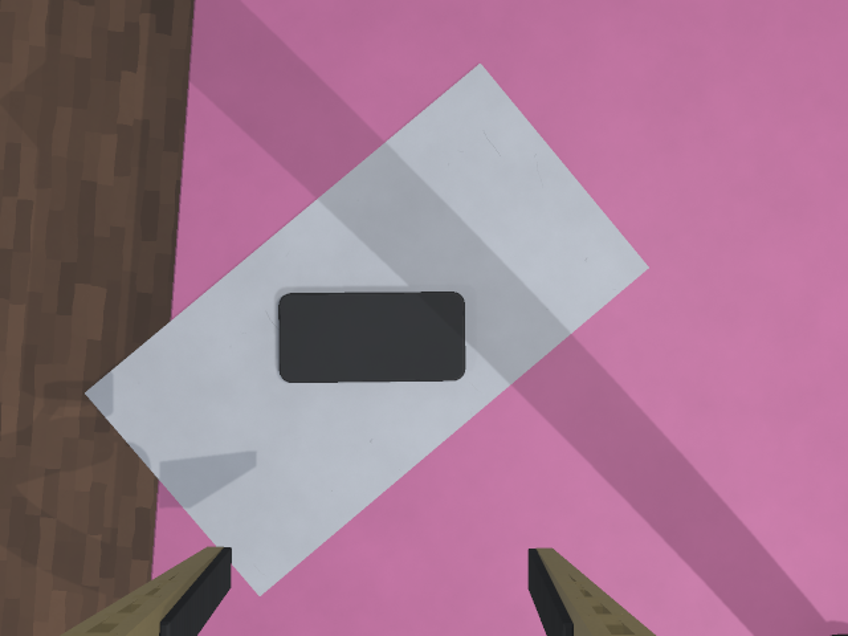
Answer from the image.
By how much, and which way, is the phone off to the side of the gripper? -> Roughly 28 mm to the left for the phone.
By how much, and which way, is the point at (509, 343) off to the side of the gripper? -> Roughly 81 mm to the right for the point at (509, 343).
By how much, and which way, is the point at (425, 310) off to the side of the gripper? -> Roughly 15 mm to the right for the point at (425, 310).
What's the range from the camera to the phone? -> It's roughly 418 mm from the lens.
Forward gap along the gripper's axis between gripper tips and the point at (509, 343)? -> About 290 mm, forward only.
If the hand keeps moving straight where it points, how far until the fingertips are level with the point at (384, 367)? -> Around 280 mm to go.
